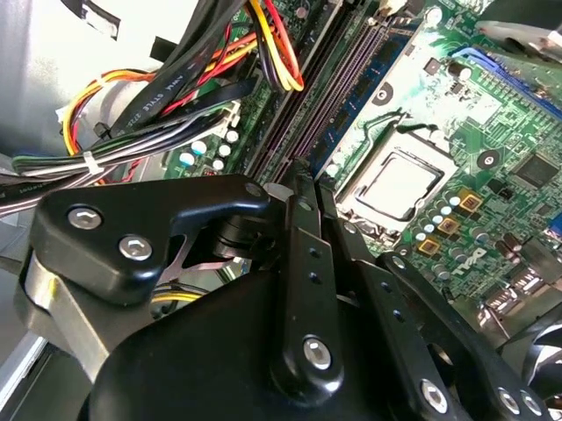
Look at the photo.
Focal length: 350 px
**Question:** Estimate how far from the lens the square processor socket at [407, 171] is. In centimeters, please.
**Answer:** 19.0

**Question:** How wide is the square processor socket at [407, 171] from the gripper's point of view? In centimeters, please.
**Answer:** 5.5

